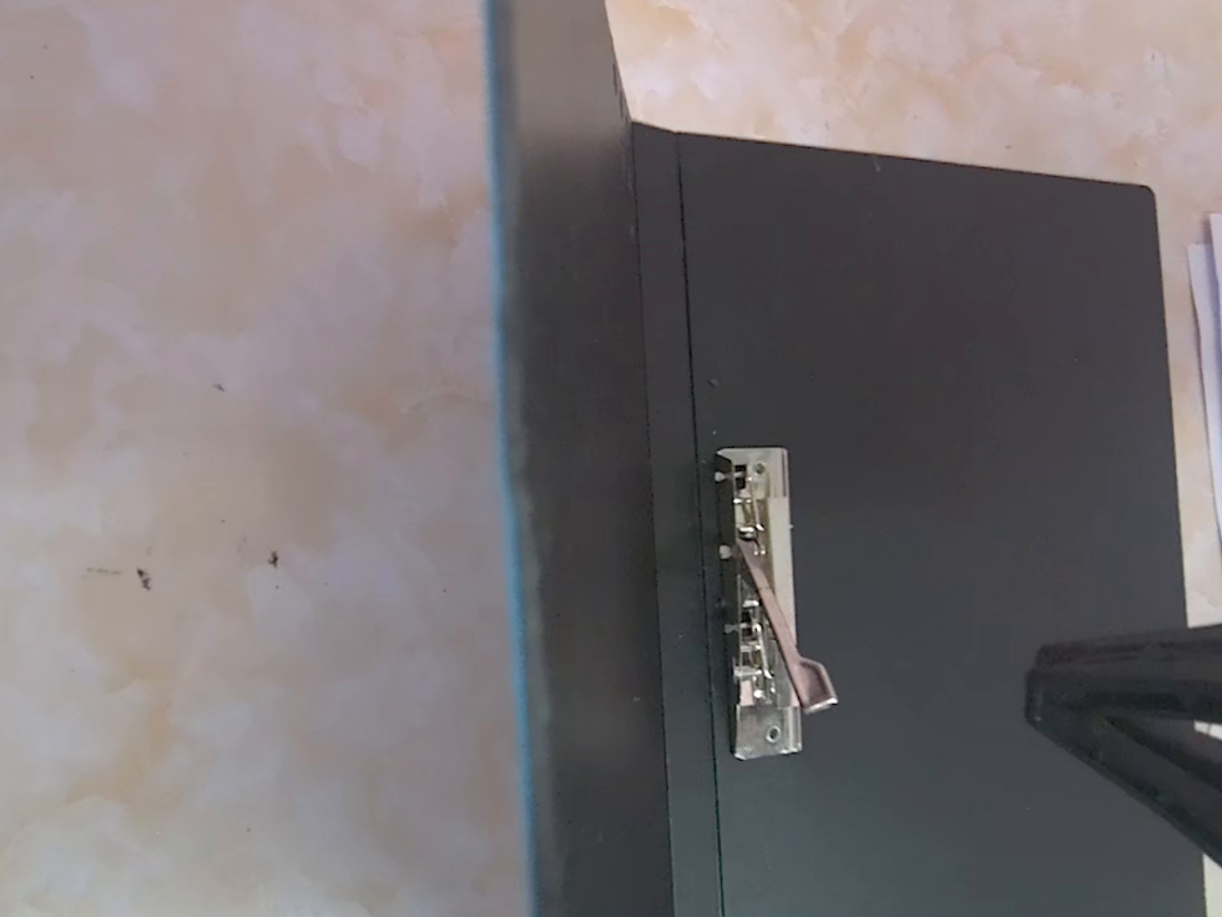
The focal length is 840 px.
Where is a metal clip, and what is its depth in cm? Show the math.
Location: (778, 680)
Edges: (762, 448), (787, 752)
Size in pixels = sqrt((787 - 762)^2 + (752 - 448)^2) = 305 px
True size: about 9.9 cm
Depth = focal length * true size / size in pixels = 840 * 9.9 / 305 = 27.3 cm
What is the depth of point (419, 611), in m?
0.255
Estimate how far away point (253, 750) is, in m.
0.238
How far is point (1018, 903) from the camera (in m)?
0.328
